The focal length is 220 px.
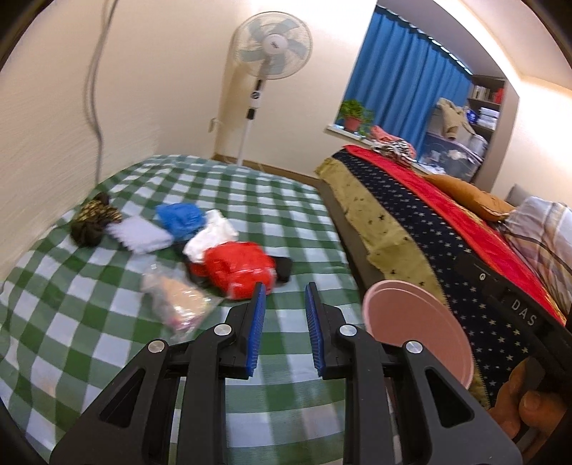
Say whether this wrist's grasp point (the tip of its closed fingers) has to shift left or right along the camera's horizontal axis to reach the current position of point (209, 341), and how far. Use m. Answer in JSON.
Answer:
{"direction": "left", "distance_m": 0.027}

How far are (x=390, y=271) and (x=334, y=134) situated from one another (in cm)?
127.5

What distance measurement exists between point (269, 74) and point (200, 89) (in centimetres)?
51.5

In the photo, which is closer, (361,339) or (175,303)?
(361,339)

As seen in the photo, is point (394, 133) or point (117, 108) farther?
point (394, 133)

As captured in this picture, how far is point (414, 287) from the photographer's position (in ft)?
1.21

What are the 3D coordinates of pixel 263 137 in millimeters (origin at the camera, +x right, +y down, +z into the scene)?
(-159, -678, 1453)

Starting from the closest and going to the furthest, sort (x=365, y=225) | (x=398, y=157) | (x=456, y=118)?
(x=365, y=225) < (x=398, y=157) < (x=456, y=118)

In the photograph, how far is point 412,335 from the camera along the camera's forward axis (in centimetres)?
37.2

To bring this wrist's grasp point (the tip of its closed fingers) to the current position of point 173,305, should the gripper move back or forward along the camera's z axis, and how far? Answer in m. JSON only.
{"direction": "forward", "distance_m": 0.045}

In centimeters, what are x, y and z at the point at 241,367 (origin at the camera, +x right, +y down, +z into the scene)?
(-1.5, 4.5, 6.4)

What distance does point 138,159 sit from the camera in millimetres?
451

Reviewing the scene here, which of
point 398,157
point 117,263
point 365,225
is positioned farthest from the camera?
point 398,157

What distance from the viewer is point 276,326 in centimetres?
21.6

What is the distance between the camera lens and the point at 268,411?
0.14 meters

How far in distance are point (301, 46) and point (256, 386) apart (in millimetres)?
1384

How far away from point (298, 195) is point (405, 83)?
233.8cm

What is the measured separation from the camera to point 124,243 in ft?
0.71

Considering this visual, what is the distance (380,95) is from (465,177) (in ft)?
4.21

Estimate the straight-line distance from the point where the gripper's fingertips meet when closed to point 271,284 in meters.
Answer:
0.12

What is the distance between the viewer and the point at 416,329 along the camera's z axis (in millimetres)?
367

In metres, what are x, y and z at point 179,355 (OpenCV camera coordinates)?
(-0.039, 0.045, 0.065)

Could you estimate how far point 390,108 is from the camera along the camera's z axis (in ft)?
6.21

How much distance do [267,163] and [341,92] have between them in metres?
0.77

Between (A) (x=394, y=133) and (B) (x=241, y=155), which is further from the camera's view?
(A) (x=394, y=133)

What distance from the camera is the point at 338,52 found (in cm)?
112.5

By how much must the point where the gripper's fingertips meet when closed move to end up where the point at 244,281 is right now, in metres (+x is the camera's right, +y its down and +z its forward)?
(-0.043, 0.016, 0.096)
